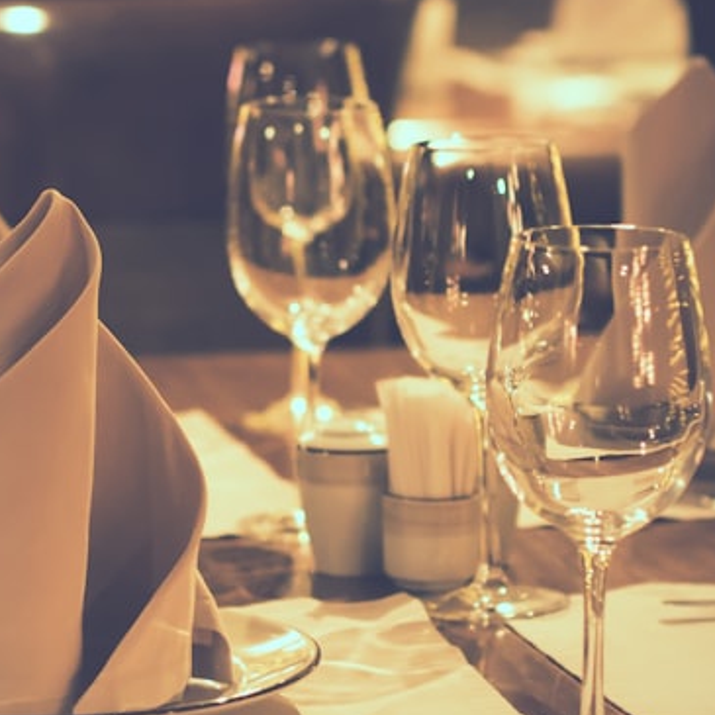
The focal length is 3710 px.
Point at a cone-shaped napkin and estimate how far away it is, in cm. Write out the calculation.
Position in the image: (36, 506)
Opposite edges: (36, 200), (36, 714)
Apparent size = 714 - 200 = 514 px
Physical size ≈ 19.1 cm
Depth = focal length · physical size / apparent size = 3710 · 19.1 / 514 = 137.9 cm
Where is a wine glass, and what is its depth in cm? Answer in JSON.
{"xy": [600, 443], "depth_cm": 133.2}
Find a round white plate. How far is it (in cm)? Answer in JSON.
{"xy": [185, 712], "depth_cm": 136.1}
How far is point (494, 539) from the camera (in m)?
1.635
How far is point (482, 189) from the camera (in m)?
1.617
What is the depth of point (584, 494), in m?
1.342
